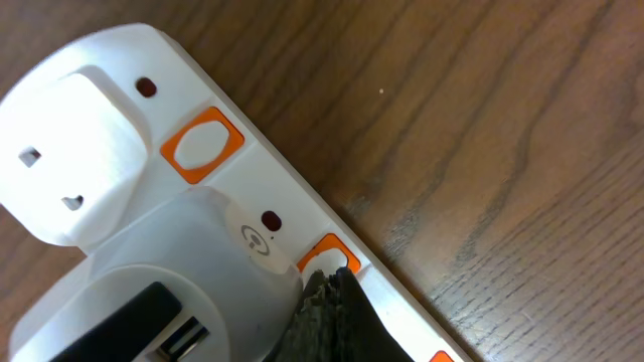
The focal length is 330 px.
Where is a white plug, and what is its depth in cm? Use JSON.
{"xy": [72, 144], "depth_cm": 9.4}
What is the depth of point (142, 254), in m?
0.07
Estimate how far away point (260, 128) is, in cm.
12.1
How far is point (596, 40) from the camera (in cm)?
11.2
